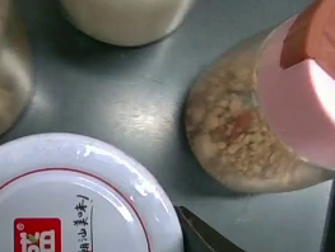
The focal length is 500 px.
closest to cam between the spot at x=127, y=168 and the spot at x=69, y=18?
The spot at x=127, y=168 is in front.
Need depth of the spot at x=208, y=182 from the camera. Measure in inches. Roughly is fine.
About 9in from the camera.
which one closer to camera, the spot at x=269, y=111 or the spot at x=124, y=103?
The spot at x=269, y=111 is closer.
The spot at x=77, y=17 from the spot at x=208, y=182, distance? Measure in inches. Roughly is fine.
Around 4in, point to point.
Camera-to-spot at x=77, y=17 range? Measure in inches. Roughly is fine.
That's 8in.
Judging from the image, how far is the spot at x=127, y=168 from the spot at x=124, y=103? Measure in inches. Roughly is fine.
~4in
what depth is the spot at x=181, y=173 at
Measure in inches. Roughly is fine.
Roughly 9in.
